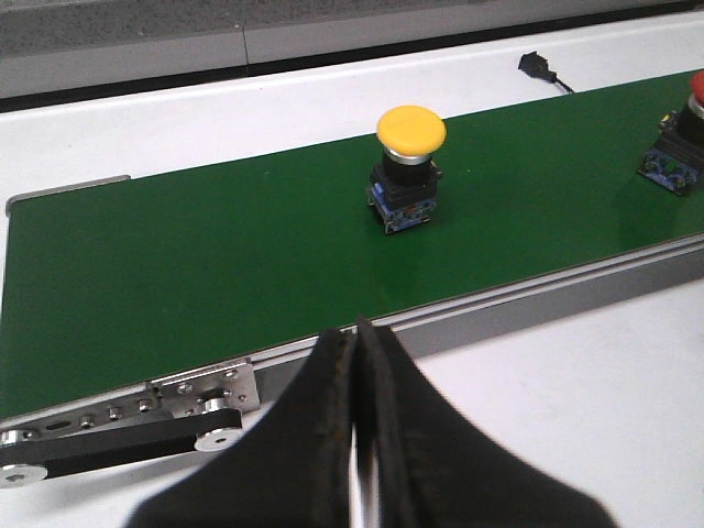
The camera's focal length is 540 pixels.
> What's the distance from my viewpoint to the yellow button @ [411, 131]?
286 mm
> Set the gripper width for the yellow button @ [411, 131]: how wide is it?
36 mm
